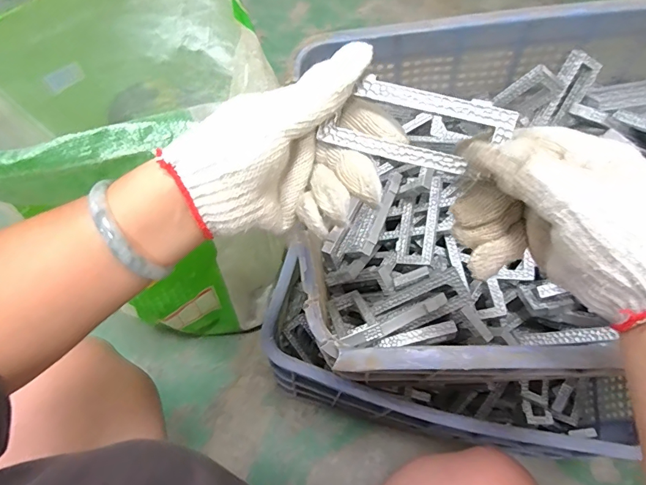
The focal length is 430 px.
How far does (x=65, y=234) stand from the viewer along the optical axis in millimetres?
241

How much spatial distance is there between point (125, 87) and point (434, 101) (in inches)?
17.66

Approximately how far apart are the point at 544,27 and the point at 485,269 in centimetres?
33.1

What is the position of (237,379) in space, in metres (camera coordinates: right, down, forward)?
(-0.160, 0.256, 0.796)

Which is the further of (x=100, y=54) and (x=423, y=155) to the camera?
(x=100, y=54)

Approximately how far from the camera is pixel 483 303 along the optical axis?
1.591 ft

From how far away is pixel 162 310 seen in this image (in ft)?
2.226

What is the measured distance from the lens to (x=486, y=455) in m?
0.430

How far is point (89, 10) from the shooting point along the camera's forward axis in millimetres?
430

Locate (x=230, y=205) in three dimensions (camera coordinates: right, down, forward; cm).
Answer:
(-5.4, -2.2, 25.0)

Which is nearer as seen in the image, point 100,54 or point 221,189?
point 221,189

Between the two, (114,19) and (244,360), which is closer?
(114,19)

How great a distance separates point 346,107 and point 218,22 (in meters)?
0.297

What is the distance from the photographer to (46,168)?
359 mm

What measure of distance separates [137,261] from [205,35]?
353 millimetres

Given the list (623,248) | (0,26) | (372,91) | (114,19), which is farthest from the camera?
(114,19)

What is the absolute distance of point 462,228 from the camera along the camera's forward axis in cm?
27.8

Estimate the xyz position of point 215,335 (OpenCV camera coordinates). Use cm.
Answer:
(-20.8, 18.0, 82.5)

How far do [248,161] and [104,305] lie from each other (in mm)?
128

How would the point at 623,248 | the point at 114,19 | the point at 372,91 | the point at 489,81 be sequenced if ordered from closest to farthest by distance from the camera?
1. the point at 623,248
2. the point at 372,91
3. the point at 114,19
4. the point at 489,81

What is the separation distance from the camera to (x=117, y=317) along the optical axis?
0.826 m

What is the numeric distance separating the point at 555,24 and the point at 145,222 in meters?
0.460

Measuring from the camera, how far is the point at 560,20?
445 mm
